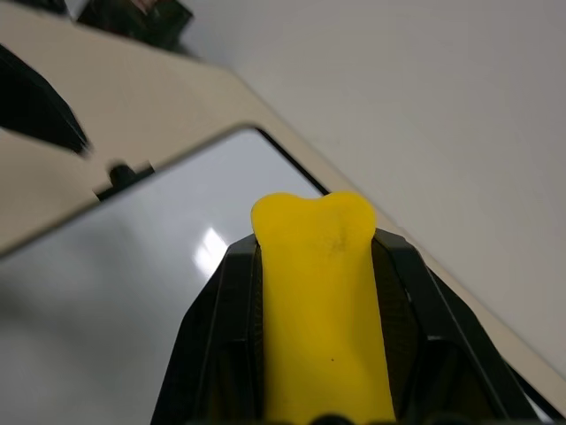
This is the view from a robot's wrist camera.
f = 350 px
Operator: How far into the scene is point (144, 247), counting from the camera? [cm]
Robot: 17.2 cm
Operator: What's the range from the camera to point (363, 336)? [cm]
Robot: 8.1 cm
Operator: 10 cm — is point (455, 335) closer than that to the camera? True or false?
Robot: true
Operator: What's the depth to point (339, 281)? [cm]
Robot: 8.8 cm
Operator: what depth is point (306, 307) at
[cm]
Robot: 8.5 cm
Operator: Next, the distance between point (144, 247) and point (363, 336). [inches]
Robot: 5.0 in
